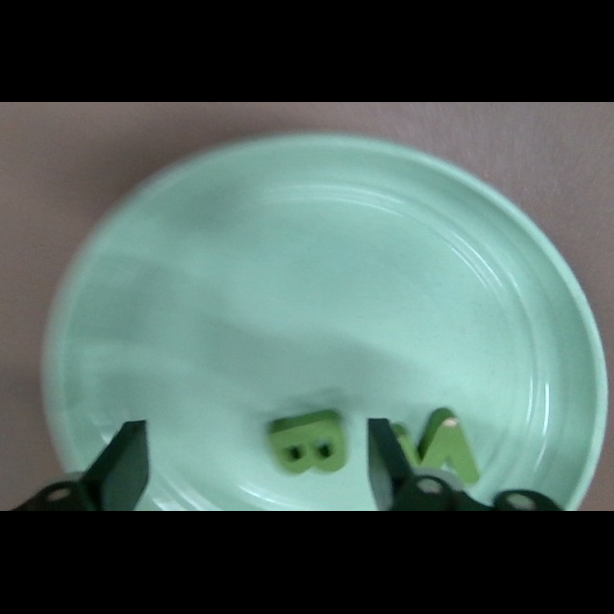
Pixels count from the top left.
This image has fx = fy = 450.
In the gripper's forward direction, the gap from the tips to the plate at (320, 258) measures 1 centimetre.
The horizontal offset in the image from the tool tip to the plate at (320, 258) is 2 centimetres right.
